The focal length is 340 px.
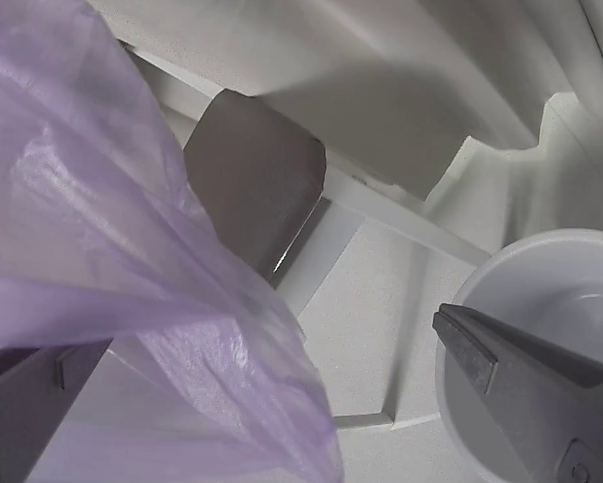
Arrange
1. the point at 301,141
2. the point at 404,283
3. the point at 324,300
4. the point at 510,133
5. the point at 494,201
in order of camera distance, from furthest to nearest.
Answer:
the point at 324,300, the point at 404,283, the point at 494,201, the point at 510,133, the point at 301,141

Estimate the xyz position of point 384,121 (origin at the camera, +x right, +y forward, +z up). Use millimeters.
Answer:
(128, 484, 175)

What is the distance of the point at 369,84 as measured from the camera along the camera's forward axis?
0.43 m

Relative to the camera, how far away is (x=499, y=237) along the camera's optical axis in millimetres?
531

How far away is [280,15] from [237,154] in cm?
18.1

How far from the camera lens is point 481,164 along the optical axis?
0.58m

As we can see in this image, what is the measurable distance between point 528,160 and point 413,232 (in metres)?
0.34

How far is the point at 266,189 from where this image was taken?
0.858 ft

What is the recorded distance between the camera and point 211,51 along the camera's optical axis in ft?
1.11

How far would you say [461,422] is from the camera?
0.31 m

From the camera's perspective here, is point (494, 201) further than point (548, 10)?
Yes

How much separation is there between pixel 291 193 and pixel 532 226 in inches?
17.73

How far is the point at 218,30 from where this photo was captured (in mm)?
323

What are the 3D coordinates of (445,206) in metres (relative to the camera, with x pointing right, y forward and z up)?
(0.272, 0.622, 0.056)

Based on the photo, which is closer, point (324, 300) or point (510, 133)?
point (510, 133)

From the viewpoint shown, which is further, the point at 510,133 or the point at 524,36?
the point at 510,133

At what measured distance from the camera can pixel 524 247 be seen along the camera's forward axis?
11.39 inches

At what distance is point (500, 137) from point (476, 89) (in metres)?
0.14

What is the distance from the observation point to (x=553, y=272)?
0.34 m

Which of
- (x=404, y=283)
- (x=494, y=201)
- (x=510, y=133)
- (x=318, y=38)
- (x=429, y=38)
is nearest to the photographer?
(x=429, y=38)

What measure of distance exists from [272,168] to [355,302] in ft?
1.74

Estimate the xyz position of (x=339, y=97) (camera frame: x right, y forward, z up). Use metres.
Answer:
(0.055, 0.433, 0.192)

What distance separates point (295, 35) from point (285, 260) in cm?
27.2
